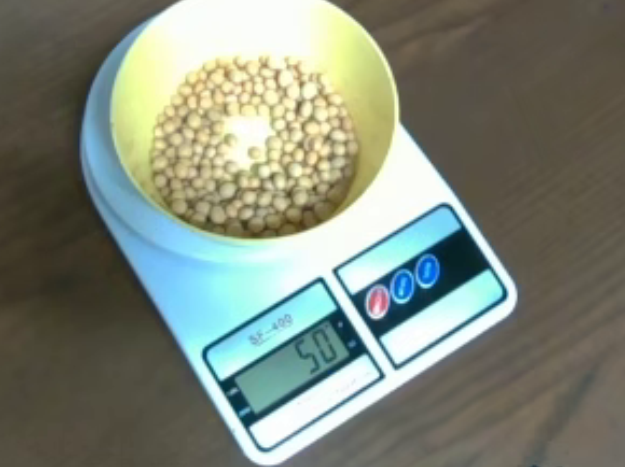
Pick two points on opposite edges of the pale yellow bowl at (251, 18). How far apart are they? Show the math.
Real size: about 11.8 cm
Opposite edges: (130, 51), (376, 174)
Apparent size = sqrt((376 - 130)^2 + (174 - 51)^2) = 275 px
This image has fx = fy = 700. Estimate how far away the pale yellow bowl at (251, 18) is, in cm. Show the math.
Distance from the camera = focal length * real size / apparent size = 700 * 11.8 / 275 = 30.0 cm
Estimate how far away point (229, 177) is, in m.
0.31
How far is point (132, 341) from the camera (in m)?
0.34
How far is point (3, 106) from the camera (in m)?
0.38
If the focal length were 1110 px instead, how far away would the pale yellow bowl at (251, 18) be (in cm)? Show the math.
Distance from the camera = focal length * real size / apparent size = 1110 * 11.8 / 275 = 47.6 cm
